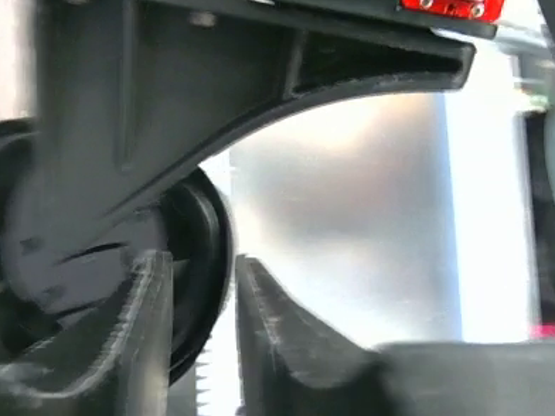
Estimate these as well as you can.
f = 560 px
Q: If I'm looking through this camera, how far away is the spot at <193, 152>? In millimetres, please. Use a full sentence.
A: Seen from the camera, the spot at <193, 152> lies at a depth of 142 mm.
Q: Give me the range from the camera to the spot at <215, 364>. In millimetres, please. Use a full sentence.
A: The range from the camera to the spot at <215, 364> is 473 mm.
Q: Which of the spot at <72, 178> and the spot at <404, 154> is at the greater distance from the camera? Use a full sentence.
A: Between the spot at <72, 178> and the spot at <404, 154>, the one lying at greater depth is the spot at <404, 154>.
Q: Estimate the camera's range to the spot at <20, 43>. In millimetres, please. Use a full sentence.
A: Along the camera's viewing axis, the spot at <20, 43> is 401 mm out.
